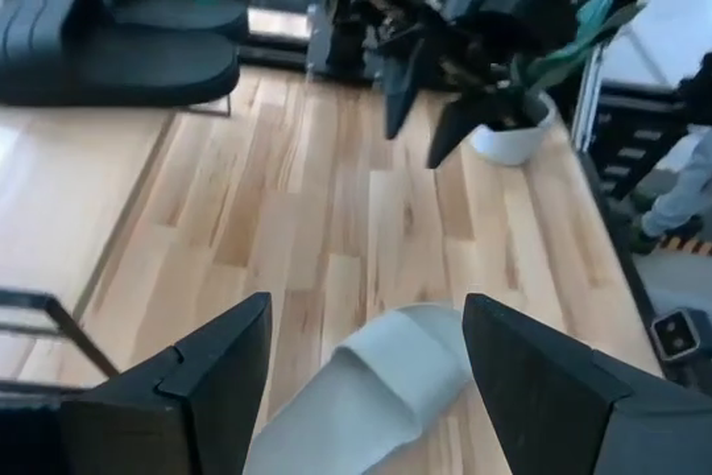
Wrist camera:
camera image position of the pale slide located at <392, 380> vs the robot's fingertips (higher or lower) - lower
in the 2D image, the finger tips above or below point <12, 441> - above
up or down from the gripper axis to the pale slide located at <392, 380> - down
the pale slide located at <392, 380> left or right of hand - right
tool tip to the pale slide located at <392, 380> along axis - 19 centimetres
